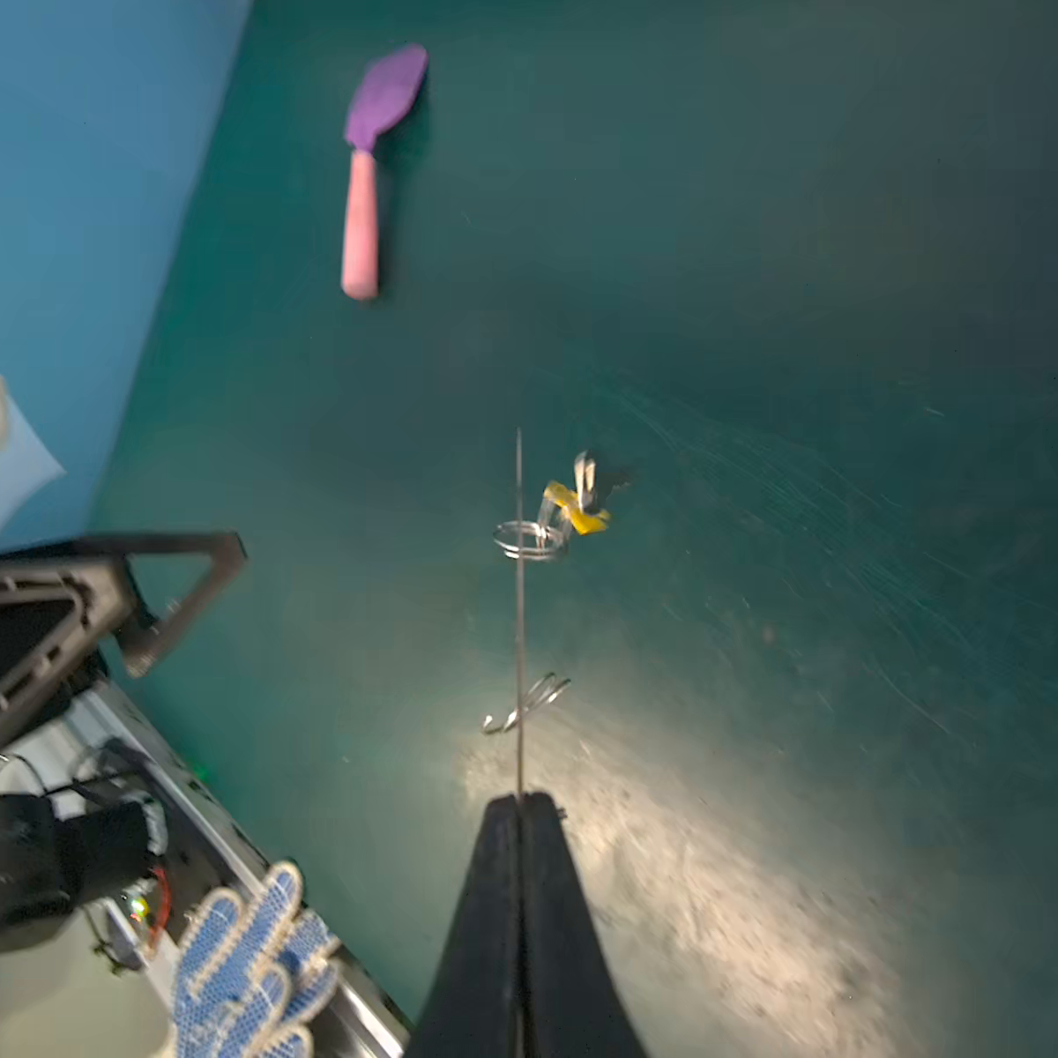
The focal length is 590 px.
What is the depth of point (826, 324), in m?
0.30
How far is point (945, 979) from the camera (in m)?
0.24
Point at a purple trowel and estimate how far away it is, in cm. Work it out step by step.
Position in the image: (392, 82)
Edges: (344, 290), (396, 51)
Size in pixels = sqrt((396 - 344)^2 + (290 - 51)^2) = 245 px
Actual size: about 20.2 cm
Depth = focal length * actual size / size in pixels = 590 * 20.2 / 245 = 48.6 cm
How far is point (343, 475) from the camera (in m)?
0.45
